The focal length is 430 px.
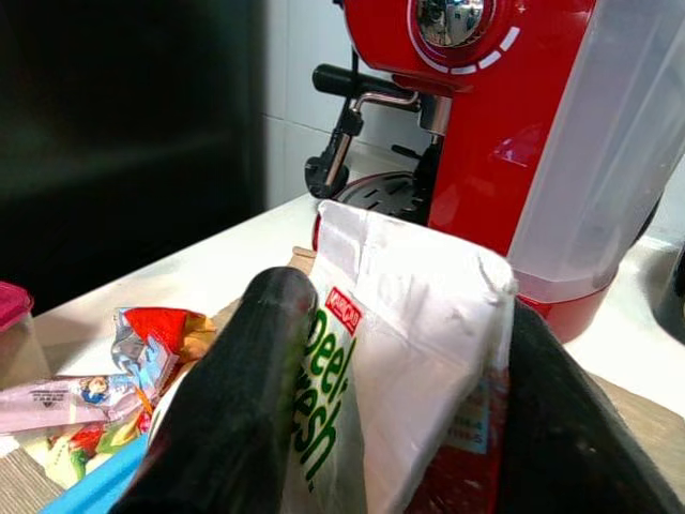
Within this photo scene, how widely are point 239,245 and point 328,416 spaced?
37.4 cm

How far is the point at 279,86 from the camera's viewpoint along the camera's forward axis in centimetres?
62.3

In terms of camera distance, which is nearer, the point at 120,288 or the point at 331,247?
the point at 331,247

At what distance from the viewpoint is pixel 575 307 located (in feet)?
1.020

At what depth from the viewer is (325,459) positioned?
0.073 m

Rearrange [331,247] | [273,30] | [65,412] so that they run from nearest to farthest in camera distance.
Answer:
[331,247] → [65,412] → [273,30]

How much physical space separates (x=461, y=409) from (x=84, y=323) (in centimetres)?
33.0

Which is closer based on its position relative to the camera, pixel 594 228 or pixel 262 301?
pixel 262 301

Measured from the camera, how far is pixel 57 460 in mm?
197

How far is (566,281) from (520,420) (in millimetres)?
265

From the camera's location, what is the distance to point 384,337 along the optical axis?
0.069 metres

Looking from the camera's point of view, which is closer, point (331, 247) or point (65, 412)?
point (331, 247)

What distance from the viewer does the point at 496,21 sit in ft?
0.802

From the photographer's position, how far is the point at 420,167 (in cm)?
45.5

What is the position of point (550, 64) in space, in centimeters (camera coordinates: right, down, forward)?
(11.6, -10.4, 24.2)

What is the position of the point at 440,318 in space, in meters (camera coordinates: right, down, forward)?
(0.014, 0.009, 0.061)

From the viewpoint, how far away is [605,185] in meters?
0.258

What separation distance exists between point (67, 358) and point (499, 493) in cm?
30.7

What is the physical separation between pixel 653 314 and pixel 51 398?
17.73 inches

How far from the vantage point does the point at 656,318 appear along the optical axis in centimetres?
37.8

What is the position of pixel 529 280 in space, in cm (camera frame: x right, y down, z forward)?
(12.9, 2.0, 29.9)

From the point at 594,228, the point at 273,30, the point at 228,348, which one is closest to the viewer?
the point at 228,348

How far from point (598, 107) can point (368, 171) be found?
1.233ft
